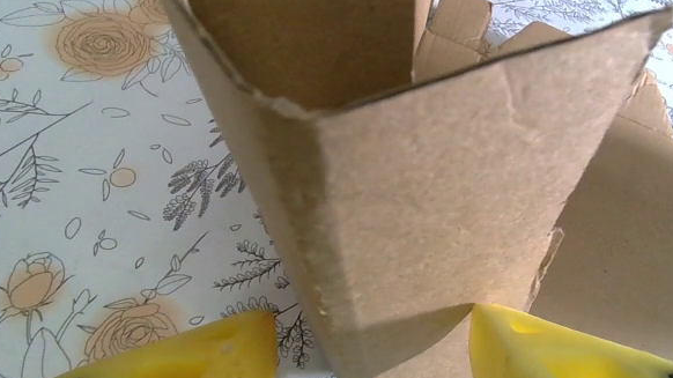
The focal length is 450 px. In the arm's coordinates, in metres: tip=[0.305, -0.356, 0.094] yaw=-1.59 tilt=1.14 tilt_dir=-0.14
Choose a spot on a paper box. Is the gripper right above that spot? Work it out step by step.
Paper box: pixel (412, 198)
Where the gripper would land: (374, 329)
Error right in the picture ≈ -0.006 m (as if seen from straight overhead; perspective puts the point's pixel right of the landing spot)
Error up in the picture ≈ 0.001 m
Picture right, in the arm's axes = (cos(yaw), sin(yaw)) = (cos(-1.59), sin(-1.59)) = (-0.019, -1.000)
Picture up, in the arm's axes = (-sin(yaw), cos(yaw)) = (1.000, -0.019)
Move = error right · picture right + error up · picture up = -0.006 · (-0.019, -1.000) + 0.001 · (1.000, -0.019) = (0.001, 0.006) m
New position = tip + move = (0.305, -0.356) + (0.001, 0.006) = (0.306, -0.350) m
Distance to move = √(0.001² + 0.006²) = 0.006 m
Lined up (within 0.02 m)? 0.006 < 0.02, so yes
